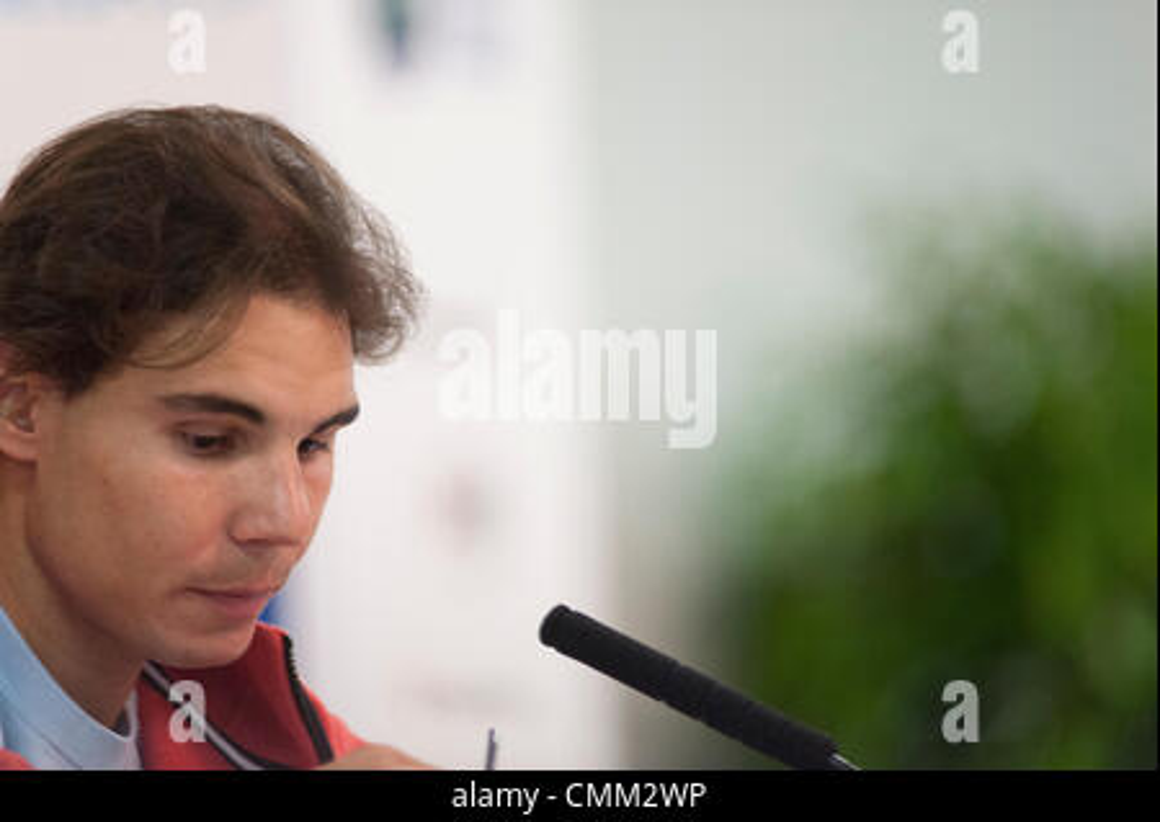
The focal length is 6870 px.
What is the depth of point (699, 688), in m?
2.535
